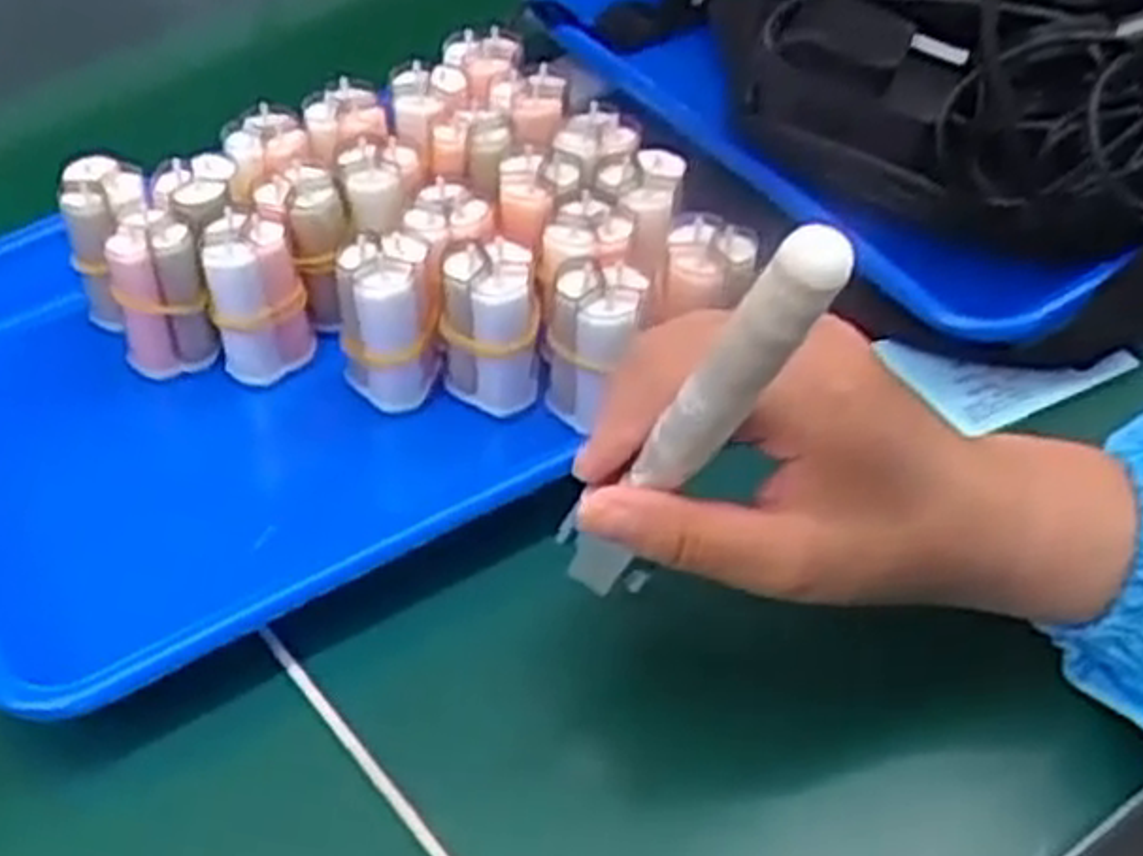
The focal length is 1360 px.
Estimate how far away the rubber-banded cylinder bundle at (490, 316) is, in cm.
51.4
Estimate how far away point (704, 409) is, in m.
0.354
